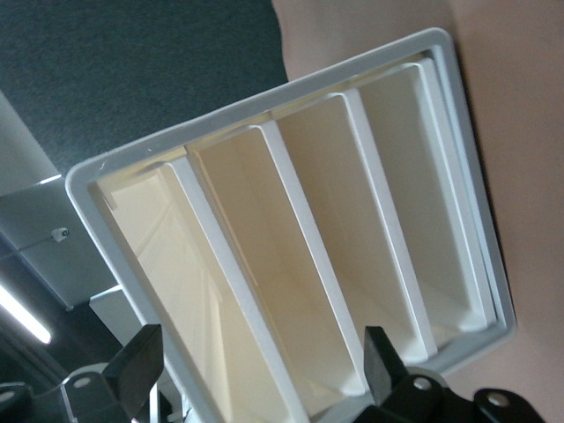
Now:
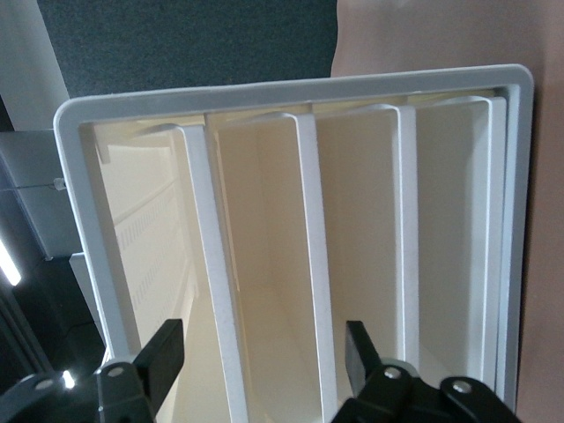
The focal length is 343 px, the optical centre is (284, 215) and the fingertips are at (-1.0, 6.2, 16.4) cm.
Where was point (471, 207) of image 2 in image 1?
[431, 155]
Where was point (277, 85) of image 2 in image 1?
[237, 106]
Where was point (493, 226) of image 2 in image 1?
[452, 166]
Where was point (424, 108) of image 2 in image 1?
[366, 86]
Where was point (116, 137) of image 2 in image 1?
[116, 184]
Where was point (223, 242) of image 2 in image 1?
[230, 246]
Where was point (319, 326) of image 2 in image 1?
[330, 292]
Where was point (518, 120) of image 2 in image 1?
[447, 73]
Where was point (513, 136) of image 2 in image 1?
[447, 87]
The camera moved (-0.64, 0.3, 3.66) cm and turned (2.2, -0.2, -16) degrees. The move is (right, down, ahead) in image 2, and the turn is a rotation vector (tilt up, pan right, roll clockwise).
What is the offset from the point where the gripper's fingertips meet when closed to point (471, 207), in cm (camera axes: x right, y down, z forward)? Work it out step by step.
Same point in image 1: (431, 155)
Lens distortion: small
Corrected for the turn = (431, 155) rotated by (-2.2, 0.2, 16) degrees = (441, 211)
Disparity in x = 441 - 471 = -30 px
Pixels from centre = 441 - 284 = 157 px
Depth = (focal length * move right - pixels from centre * move ahead) / disparity = (343 * (-0.64) - 157 * 3.66) / (-30) = (-219.52 - 574.62) / (-30) = -794.14 / (-30) = 26.5 cm
Right of the camera: about 14.6 cm
Down from the camera: about -0.6 cm
From the fingertips = (right, down, depth) - fingertips = (14.6, -0.6, 26.5) - (-1.0, 6.2, 16.4) = (15.6, -6.8, 10.1) cm
Between the fingers? no
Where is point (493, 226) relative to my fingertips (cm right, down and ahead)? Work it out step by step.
Same point in image 1: (452, 166)
Lens distortion: small
Corrected for the turn = (452, 166) rotated by (-2.2, 0.2, 16) degrees = (458, 227)
Disparity in x = 458 - 493 = -35 px
Pixels from centre = 458 - 284 = 174 px
Depth = (focal length * move right - pixels from centre * move ahead) / disparity = (343 * (-0.64) - 174 * 3.66) / (-35) = (-219.52 - 636.84) / (-35) = -856.36 / (-35) = 24.5 cm
Right of the camera = (x - centre x) * depth / focal length = (493 - 284) * 24.5 / 343 = 14.9 cm
Down from the camera = (y - centre y) * depth / focal length = (226 - 215) * 24.5 / 343 = 0.8 cm
From the fingertips = (right, down, depth) - fingertips = (14.9, 0.8, 24.5) - (-1.0, 6.2, 16.4) = (15.9, -5.4, 8.1) cm
Between the fingers? no
